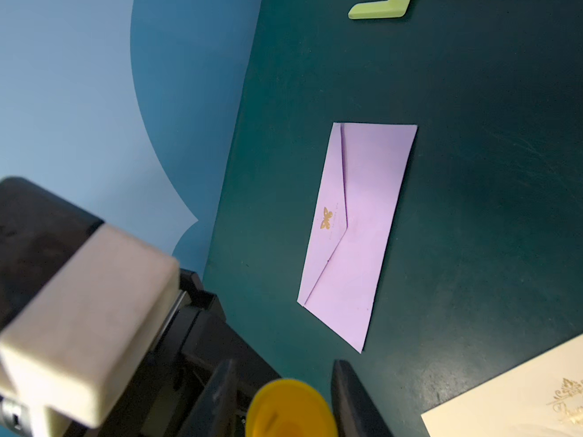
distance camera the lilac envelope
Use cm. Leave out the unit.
32.7
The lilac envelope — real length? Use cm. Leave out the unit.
22.0
